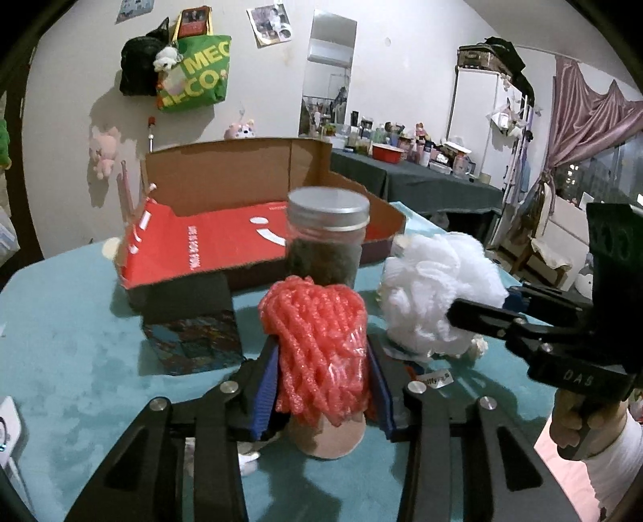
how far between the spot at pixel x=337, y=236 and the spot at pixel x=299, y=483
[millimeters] Approximately 162 mm.
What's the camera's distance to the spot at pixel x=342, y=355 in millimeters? The camera is 97 mm from the spot at pixel x=342, y=355.
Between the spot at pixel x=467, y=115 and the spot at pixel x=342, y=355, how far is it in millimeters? The distance is about 2191 mm.
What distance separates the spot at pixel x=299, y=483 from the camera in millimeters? About 116 mm from the camera.
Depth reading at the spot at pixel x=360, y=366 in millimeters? Estimated at 97 mm.
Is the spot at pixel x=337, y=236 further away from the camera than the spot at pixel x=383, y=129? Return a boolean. false
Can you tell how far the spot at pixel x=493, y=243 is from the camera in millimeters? About 2132 mm.
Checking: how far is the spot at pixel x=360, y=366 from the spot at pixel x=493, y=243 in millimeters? 2749 mm or so.
